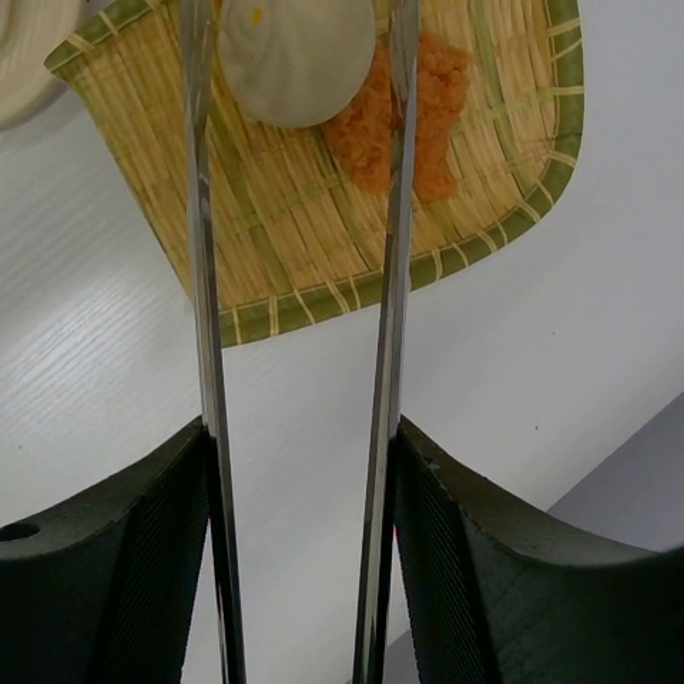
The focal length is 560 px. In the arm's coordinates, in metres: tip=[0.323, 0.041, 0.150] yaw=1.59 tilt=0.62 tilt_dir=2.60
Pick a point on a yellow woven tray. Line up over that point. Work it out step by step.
Yellow woven tray: pixel (301, 235)
Where the gripper would land: (211, 308)
Offset right in the picture ≈ 0.044 m
Offset up in the picture ≈ 0.029 m
Picture right, in the arm's axes = (cos(yaw), sin(yaw)) = (cos(1.59), sin(1.59)) = (-0.019, 1.000)
Picture up, in the arm's axes = (-sin(yaw), cos(yaw)) = (-1.000, -0.019)
Move = offset right × picture right + offset up × picture up = 0.044 × (-0.019, 1.000) + 0.029 × (-1.000, -0.019) = (-0.030, 0.043) m
New position = tip + move = (0.323, 0.041) + (-0.030, 0.043) = (0.293, 0.084) m
Length of the move = √((-0.030)² + 0.043²) = 0.052 m
Lined up to begin with (within 0.02 m)? 0.052 ≥ 0.02, so no
